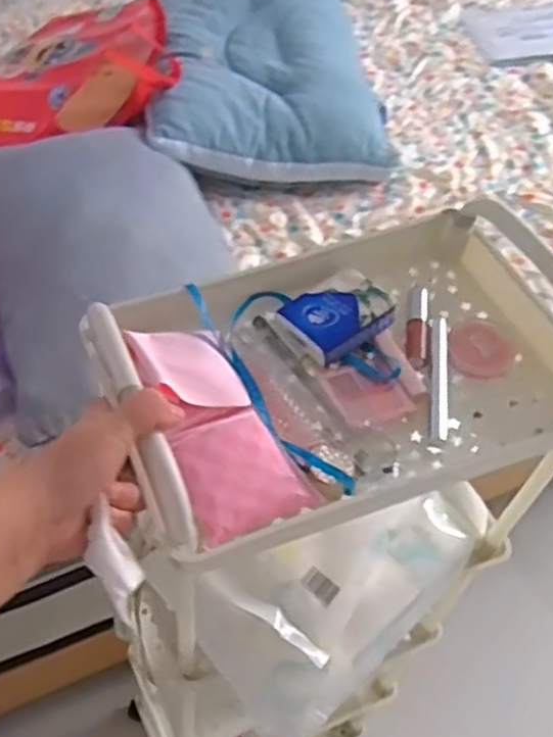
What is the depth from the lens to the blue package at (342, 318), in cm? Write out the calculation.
Opposite edges: (301, 351), (389, 293)
Physical size across the view ≈ 8.0 cm
Size in pixels = √((389 − 301)² + (351 − 293)²) = 105 px
Focal length ≈ 760 px
Distance from the camera = focal length × physical size / size in pixels = 760 × 8.0 / 105 = 57.9 cm
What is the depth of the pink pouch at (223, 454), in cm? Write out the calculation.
Opposite edges: (185, 332), (258, 530)
Physical size across the view ≈ 13.9 cm
Size in pixels = √((258 − 185)² + (530 − 332)²) = 211 px
Distance from the camera = focal length × physical size / size in pixels = 760 × 13.9 / 211 = 50.1 cm
